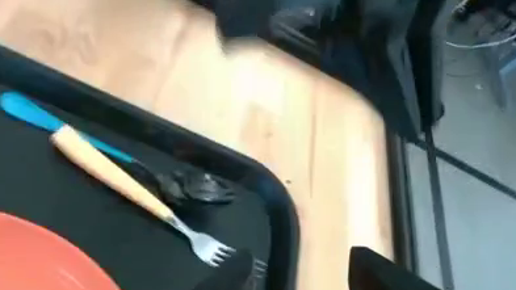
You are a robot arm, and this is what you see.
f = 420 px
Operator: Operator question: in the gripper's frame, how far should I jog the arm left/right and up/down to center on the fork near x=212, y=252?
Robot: 5.2 centimetres to the left, 12.1 centimetres down.
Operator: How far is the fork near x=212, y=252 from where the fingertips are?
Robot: 26.1 centimetres.
